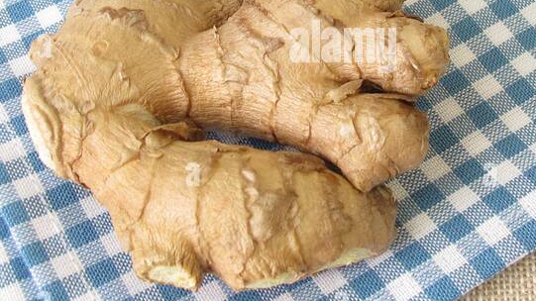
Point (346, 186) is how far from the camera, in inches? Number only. 11.3
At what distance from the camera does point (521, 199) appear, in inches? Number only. 11.9
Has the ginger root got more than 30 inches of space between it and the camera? no
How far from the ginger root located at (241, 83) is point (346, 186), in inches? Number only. 1.2
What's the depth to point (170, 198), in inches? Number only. 11.0
